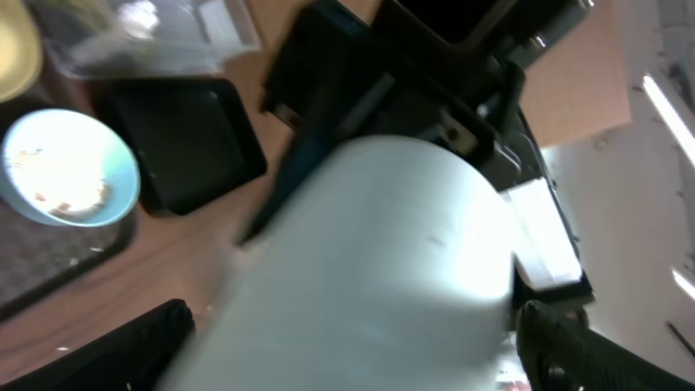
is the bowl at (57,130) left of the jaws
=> yes
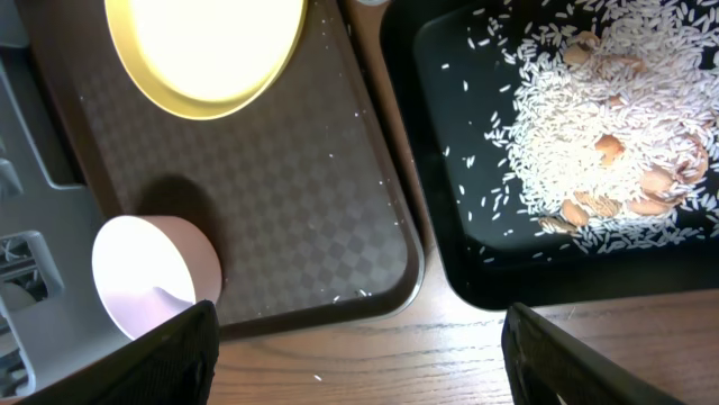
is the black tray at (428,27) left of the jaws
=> no
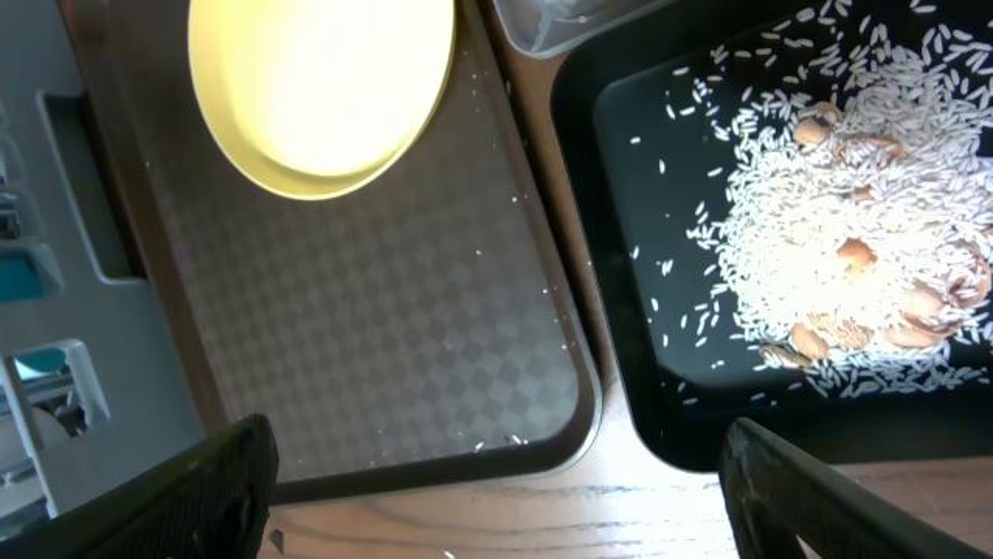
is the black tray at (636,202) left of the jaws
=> no
